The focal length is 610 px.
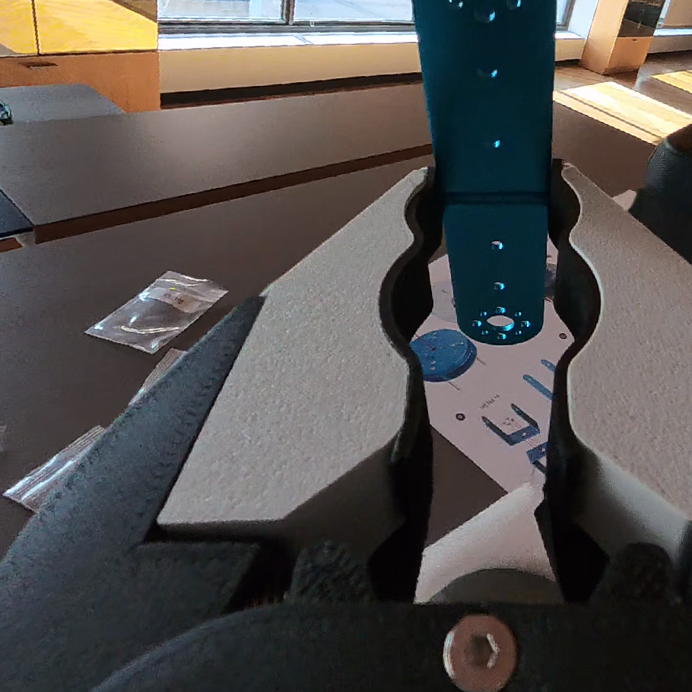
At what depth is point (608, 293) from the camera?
87mm

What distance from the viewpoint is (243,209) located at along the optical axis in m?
0.480

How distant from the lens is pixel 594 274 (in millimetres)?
91

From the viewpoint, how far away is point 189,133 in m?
0.577

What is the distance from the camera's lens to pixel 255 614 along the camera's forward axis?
0.062 metres

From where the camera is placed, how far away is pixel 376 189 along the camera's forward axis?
20.90 inches

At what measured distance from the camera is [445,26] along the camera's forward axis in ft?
0.326

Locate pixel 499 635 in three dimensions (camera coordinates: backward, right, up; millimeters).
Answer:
(-56, 14, -24)

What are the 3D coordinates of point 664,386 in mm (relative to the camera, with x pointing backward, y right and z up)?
(-73, 41, -5)

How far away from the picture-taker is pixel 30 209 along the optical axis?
452mm

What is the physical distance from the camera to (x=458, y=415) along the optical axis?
0.339 m
